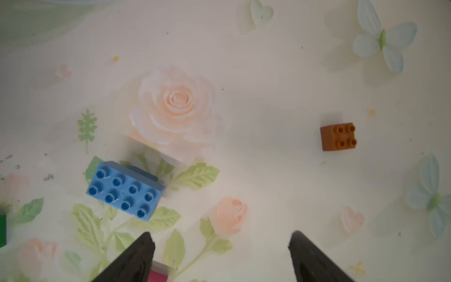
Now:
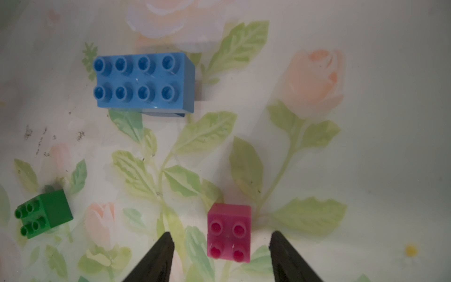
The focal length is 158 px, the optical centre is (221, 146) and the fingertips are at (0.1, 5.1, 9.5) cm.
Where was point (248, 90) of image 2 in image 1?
[193, 204]
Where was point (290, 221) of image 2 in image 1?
out of view
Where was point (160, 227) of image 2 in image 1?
[94, 274]
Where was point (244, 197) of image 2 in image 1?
[165, 269]
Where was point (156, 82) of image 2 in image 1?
[135, 200]
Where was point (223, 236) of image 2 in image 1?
out of view
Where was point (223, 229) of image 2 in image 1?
out of view
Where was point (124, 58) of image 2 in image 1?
[120, 180]
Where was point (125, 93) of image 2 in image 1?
[113, 200]
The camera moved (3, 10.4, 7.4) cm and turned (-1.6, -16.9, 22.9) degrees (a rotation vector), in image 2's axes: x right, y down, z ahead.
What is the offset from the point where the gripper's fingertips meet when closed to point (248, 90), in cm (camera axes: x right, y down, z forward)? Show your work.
Match in image 1: (193, 204)
Lens distortion: small, but non-square pixels can throw off triangulation
Depth ~ 13.1 cm
Right of the camera ~ 2.2 cm
Down from the camera ~ -4.4 cm
From the fingertips = (right, down, depth) - fingertips = (2.2, -4.4, 13.1) - (0.1, 5.1, 9.5) = (2.1, -9.5, 3.6) cm
Between the fingers? no
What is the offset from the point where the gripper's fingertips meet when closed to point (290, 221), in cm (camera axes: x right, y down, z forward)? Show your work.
Match in image 1: out of view, so can't triangulate
Depth ~ 12.8 cm
Right of the camera ~ 5.6 cm
Down from the camera ~ 5.6 cm
From the fingertips = (right, down, depth) - fingertips = (5.6, 5.6, 12.8) - (0.1, 5.1, 9.5) = (5.5, 0.5, 3.3) cm
Between the fingers? no
